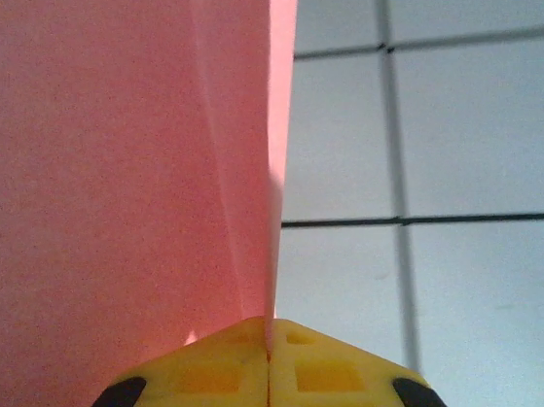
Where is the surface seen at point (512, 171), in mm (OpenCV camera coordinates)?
(122, -16, 197)

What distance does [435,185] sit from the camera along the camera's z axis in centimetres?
20.1

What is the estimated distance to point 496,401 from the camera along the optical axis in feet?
0.587

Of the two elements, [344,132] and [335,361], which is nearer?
[335,361]

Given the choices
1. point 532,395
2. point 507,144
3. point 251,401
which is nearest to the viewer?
point 251,401

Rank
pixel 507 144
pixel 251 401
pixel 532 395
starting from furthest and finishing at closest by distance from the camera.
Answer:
pixel 507 144, pixel 532 395, pixel 251 401

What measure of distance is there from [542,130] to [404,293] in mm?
110

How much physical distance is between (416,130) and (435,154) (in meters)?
0.017

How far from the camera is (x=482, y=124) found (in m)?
0.204

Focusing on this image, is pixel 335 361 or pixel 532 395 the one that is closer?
pixel 335 361

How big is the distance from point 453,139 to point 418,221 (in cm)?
4.8

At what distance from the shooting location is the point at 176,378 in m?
0.065

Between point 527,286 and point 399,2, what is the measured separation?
0.169 meters

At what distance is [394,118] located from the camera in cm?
21.1

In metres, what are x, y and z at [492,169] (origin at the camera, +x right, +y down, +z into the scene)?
(0.113, -0.017, 0.198)

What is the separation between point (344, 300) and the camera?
197 millimetres

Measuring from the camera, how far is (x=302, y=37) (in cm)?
22.9

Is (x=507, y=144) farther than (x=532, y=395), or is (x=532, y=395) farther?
(x=507, y=144)

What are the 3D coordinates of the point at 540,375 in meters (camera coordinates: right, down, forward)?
(0.122, 0.078, 0.178)

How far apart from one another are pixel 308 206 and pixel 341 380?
141 millimetres

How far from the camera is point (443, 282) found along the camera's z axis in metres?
0.192

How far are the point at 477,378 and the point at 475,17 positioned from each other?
190mm

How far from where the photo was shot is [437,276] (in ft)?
0.632
